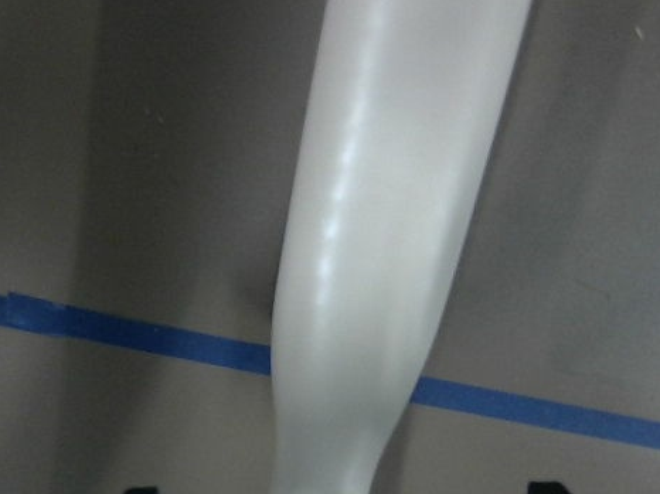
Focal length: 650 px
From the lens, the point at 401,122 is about 0.128 m away.
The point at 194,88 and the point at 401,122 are 0.072 m apart.
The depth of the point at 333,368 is 0.138 m.
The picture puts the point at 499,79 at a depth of 0.132 m.
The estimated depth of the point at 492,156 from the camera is 0.189 m.
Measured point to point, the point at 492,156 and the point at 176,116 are 0.089 m apart.
